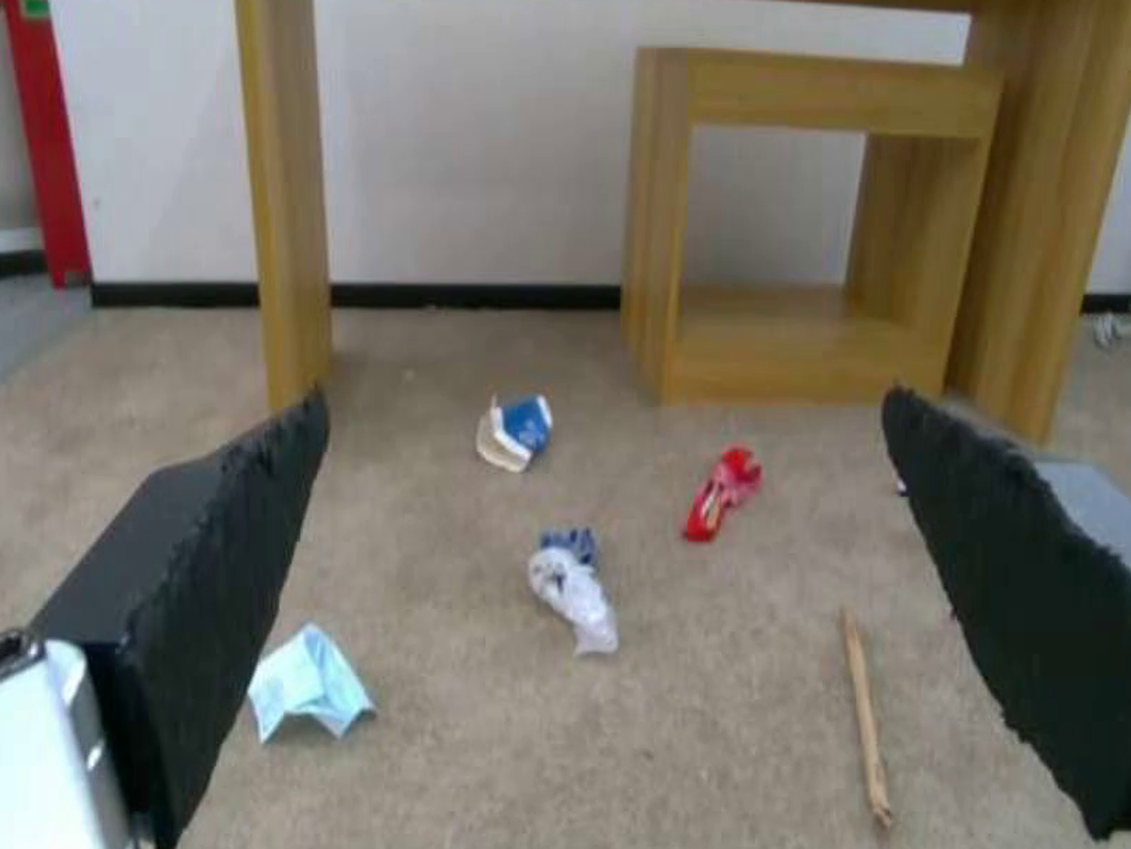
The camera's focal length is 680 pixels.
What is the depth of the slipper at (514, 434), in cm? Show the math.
Real size ≈ 11.4 cm
Edge pixels: (477, 434), (549, 434)
Apparent size = 549 - 477 = 72 px
Distance = focal length * real size / apparent size = 680 * 11.4 / 72 = 107.7 cm
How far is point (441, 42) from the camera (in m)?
1.493
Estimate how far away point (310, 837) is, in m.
0.555
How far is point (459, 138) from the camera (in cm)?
154.8
